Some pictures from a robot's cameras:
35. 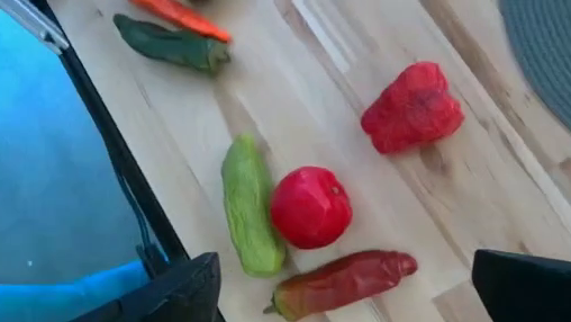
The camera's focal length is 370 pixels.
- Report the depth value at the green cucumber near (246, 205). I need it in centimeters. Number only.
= 31.4
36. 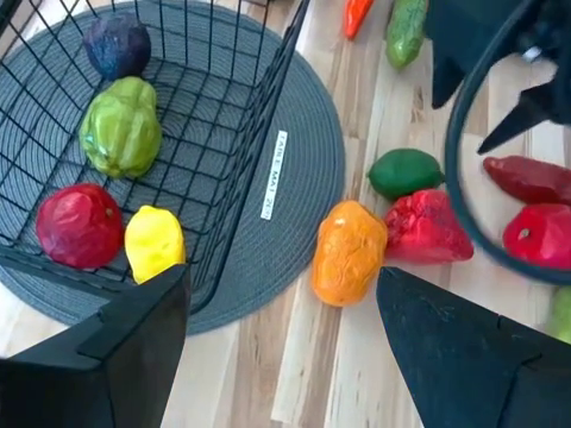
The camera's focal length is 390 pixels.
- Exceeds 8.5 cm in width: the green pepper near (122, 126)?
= No.
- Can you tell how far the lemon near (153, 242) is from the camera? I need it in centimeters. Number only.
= 30.0
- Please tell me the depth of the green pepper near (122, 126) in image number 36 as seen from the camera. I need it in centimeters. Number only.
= 31.4
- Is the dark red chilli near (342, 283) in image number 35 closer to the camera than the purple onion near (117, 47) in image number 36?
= Yes.
